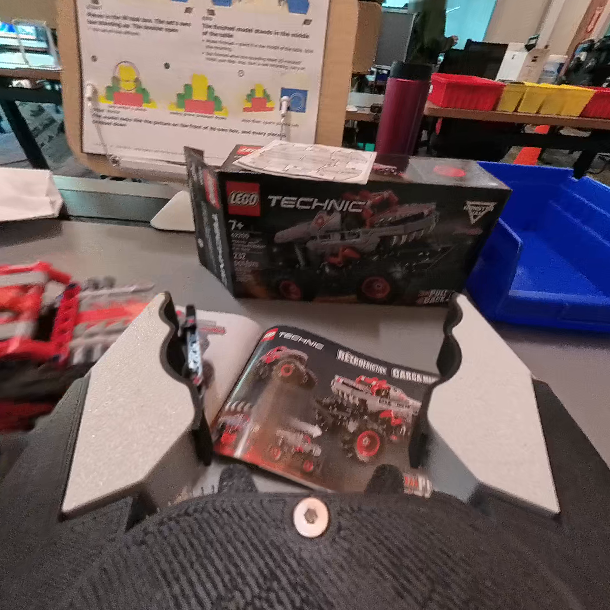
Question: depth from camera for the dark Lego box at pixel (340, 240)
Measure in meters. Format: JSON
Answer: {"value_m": 0.297}

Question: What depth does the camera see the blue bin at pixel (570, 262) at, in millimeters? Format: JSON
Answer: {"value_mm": 444}

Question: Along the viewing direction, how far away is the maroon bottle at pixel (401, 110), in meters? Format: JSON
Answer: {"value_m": 0.419}

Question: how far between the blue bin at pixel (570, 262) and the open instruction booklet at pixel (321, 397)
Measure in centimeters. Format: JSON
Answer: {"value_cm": 46.1}

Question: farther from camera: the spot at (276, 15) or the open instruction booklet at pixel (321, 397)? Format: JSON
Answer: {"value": "spot at (276, 15)"}

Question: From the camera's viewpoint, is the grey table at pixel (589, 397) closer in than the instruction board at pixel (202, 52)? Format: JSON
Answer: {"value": true}

